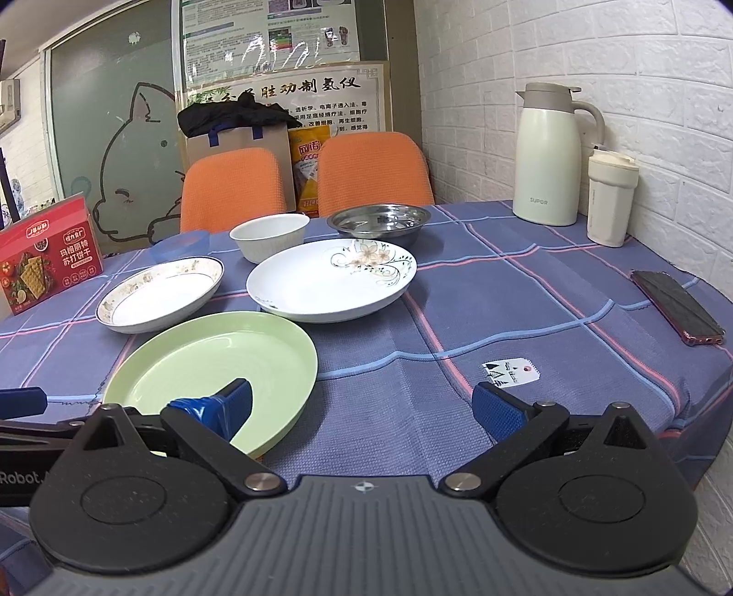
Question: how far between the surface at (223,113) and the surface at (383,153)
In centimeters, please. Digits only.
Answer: 64.5

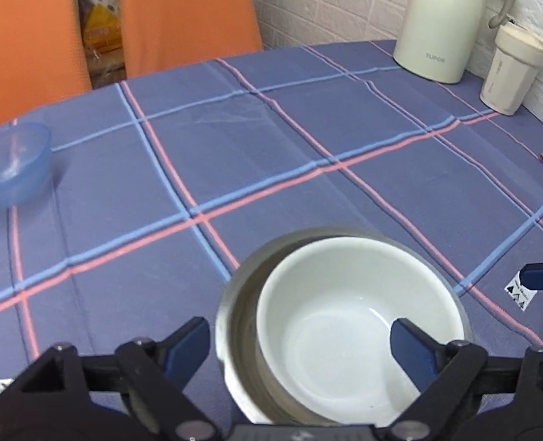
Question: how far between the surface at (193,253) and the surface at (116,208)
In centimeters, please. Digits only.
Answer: 8.1

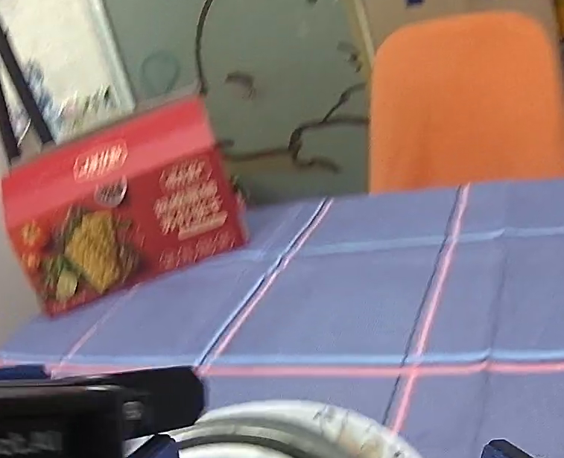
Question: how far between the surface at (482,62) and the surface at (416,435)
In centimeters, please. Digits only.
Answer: 75.7

